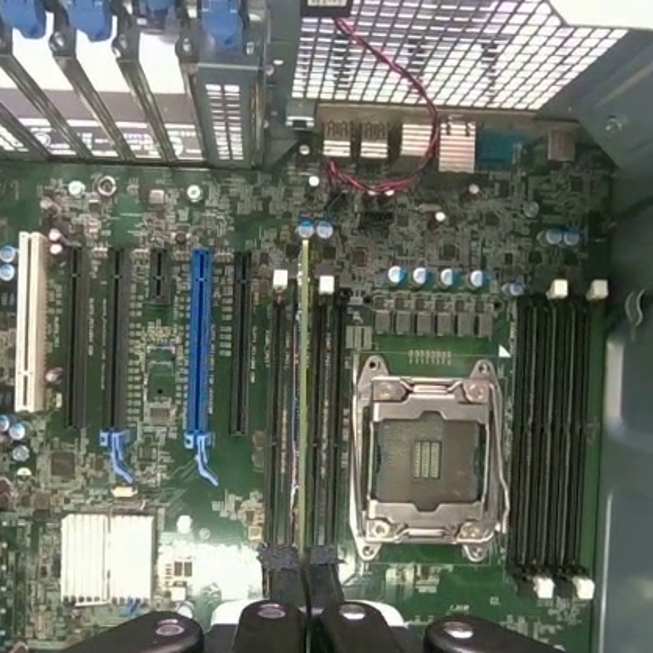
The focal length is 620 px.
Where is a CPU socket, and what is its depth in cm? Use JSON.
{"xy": [428, 483], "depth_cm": 31.4}
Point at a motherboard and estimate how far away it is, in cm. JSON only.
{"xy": [235, 364], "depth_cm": 31.0}
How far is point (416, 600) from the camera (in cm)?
31.8
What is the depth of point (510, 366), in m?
0.318
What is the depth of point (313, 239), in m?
0.313
